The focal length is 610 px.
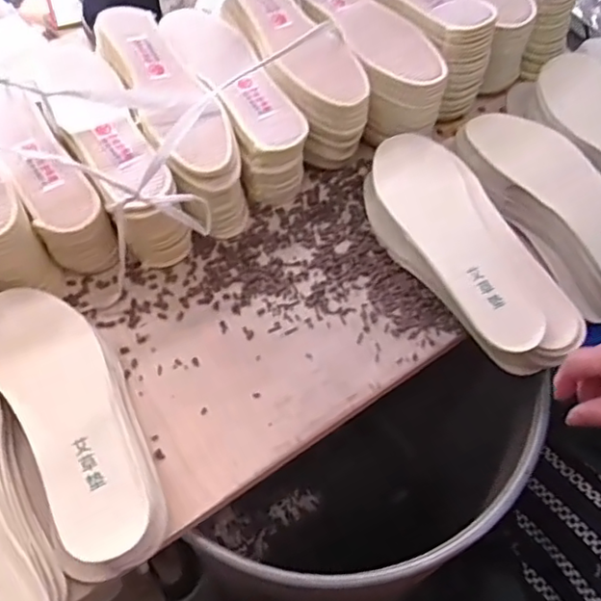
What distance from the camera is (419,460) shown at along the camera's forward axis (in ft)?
3.643

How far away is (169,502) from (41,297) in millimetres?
206

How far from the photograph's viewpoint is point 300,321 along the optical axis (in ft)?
1.894

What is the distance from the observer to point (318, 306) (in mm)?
586

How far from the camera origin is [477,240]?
0.557 m

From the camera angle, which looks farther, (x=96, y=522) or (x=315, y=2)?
(x=315, y=2)

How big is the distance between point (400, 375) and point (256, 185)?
236mm

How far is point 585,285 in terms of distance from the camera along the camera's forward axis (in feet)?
1.937

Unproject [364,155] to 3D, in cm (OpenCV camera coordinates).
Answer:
(7.1, -15.9, 67.9)

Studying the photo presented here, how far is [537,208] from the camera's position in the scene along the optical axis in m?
0.599

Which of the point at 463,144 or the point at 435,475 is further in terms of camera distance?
the point at 435,475

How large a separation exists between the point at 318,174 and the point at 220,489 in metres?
0.354

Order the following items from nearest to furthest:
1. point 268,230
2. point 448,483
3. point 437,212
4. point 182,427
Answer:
1. point 182,427
2. point 437,212
3. point 268,230
4. point 448,483

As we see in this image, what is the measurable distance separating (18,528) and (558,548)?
0.481 m

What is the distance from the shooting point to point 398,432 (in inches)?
44.18

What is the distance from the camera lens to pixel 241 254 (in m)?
0.615

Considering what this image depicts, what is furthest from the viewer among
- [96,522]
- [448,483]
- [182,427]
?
[448,483]

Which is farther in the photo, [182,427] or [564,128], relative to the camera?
[564,128]

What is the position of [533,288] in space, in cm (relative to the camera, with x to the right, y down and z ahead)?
(20.5, -1.0, 53.5)

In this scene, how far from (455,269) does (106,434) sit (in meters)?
0.319

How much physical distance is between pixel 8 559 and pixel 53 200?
29.8 cm

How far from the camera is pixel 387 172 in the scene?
23.73 inches

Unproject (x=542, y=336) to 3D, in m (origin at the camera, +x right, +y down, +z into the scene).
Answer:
(0.205, 0.031, 0.512)
